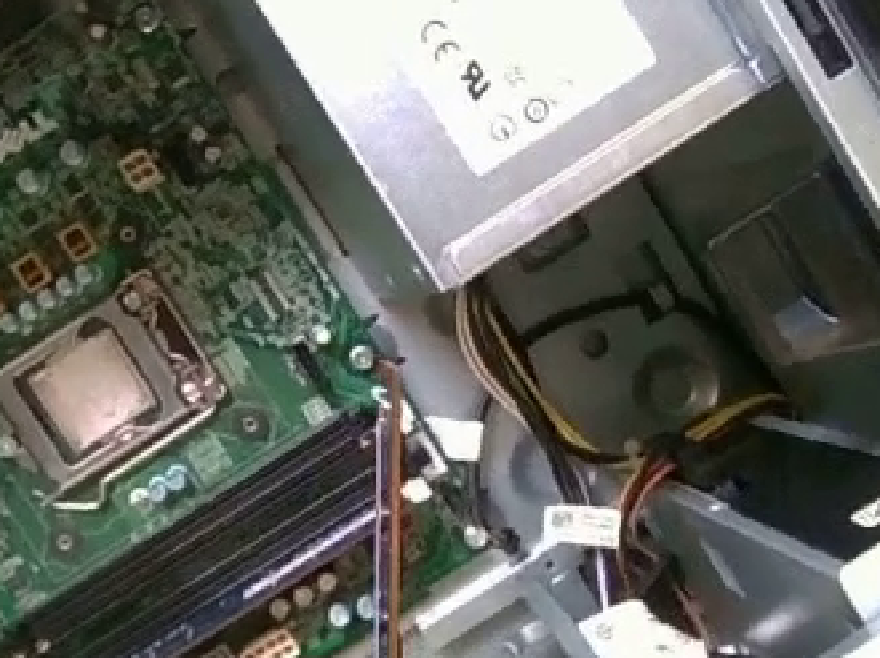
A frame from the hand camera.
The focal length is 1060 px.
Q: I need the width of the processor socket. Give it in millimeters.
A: Maybe 67 mm.
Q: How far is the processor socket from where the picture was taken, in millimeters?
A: Looks like 350 mm.
